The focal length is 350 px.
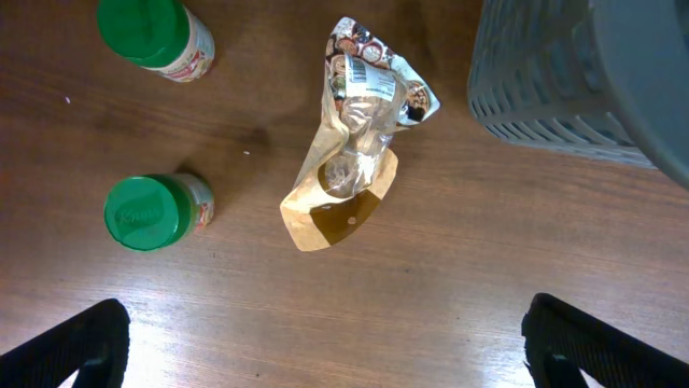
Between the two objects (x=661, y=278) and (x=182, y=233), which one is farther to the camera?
(x=661, y=278)

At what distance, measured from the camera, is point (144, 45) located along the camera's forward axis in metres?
0.278

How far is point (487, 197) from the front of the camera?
14.45 inches

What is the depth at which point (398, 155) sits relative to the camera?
0.366 meters

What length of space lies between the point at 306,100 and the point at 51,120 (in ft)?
0.912

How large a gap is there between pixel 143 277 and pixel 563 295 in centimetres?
46.0

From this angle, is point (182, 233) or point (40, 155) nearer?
point (182, 233)

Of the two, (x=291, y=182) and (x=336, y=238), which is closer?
(x=336, y=238)

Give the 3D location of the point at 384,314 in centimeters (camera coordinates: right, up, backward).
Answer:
(4.3, -13.0, -38.2)

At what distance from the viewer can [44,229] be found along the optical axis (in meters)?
0.385

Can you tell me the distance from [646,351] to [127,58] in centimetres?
34.9

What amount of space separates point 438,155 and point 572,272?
0.191 metres

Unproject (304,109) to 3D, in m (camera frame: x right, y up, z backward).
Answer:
(-0.043, 0.089, -0.364)

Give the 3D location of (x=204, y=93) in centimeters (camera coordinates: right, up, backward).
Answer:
(-14.9, 10.7, -36.6)

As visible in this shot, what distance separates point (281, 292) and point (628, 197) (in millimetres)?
381

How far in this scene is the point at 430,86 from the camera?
0.358m

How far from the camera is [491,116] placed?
0.281 metres

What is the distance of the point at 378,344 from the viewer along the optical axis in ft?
1.262

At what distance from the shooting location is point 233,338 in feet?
1.277

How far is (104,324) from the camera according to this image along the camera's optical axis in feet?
0.272

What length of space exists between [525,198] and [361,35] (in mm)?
236
